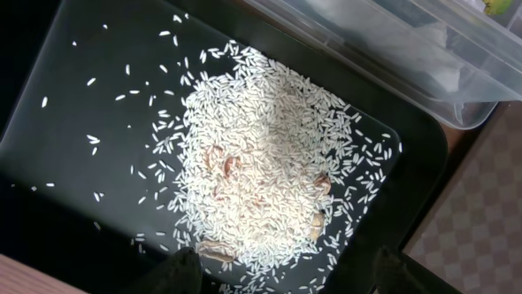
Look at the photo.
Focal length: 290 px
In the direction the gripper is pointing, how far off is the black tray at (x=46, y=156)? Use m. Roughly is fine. 0.11m
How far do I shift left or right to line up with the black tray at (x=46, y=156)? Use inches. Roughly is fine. Left by 6in
